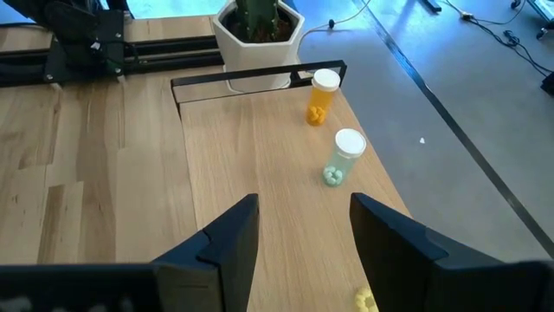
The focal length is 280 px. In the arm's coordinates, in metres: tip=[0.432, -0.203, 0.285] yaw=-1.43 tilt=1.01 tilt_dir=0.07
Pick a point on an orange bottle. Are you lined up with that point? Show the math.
Orange bottle: pixel (322, 98)
Going straight down, the gripper lands at: (276, 285)
Error right in the image ≈ 0.040 m
Error up in the image ≈ 0.166 m
Image right, in the arm's axes = (cos(yaw), sin(yaw)) = (cos(-1.43), sin(-1.43)) = (0.140, -0.990)
Image up, in the arm's axes = (-sin(yaw), cos(yaw)) = (0.990, 0.140)
Move = error right × image right + error up × image up = 0.040 × (0.140, -0.990) + 0.166 × (0.990, 0.140) = (0.170, -0.016) m
Target = tip + move = (0.432, -0.203) + (0.170, -0.016) = (0.602, -0.219) m
Length of the move = √(0.170² + (-0.016)²) = 0.171 m
Lined up (within 0.02 m)? 0.171 ≥ 0.02, so no
